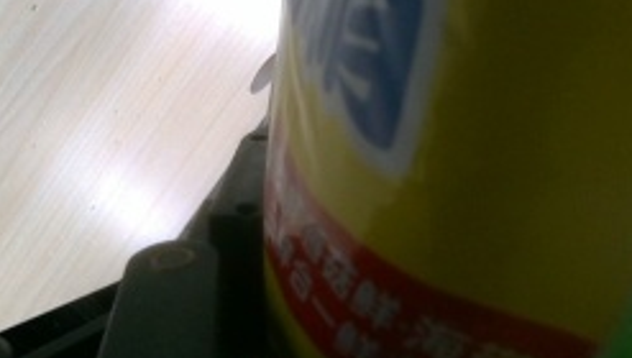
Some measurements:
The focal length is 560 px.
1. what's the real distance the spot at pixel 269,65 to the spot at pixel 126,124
About 18.4 cm
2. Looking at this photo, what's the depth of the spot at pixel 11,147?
About 27.8 cm
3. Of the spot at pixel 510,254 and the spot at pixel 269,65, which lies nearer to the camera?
The spot at pixel 510,254
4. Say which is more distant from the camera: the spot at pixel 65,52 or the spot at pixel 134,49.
The spot at pixel 134,49
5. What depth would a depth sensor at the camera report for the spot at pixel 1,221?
About 31.7 cm
